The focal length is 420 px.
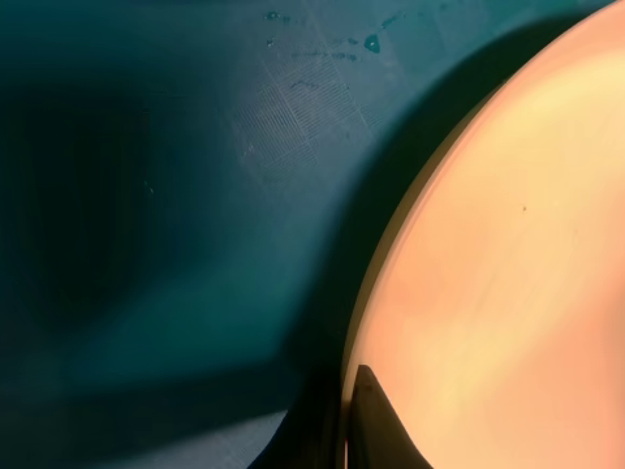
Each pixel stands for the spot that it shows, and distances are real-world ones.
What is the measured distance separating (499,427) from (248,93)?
0.11 metres

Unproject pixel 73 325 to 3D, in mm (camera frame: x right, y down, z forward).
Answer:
(-44, 17, 81)

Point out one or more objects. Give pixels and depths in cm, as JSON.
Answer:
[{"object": "tray floor", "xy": [119, 196], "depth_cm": 7.9}]

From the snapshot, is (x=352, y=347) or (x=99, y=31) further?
(x=352, y=347)

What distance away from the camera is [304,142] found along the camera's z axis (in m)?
0.09

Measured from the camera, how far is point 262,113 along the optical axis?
3.27 inches

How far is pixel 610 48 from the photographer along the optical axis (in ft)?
0.32

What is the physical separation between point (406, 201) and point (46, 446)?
0.09 metres

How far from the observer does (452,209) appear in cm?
9.6

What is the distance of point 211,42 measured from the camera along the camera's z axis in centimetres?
7.8

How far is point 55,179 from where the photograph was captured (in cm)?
7.6

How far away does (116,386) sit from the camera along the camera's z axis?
0.281ft

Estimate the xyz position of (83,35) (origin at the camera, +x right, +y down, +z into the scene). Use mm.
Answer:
(-38, -33, 73)

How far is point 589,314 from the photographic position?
117 mm

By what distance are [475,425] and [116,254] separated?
0.10m

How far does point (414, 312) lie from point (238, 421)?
4.7 centimetres

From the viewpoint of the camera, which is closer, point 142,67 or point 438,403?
point 142,67

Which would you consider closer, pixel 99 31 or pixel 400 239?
pixel 99 31
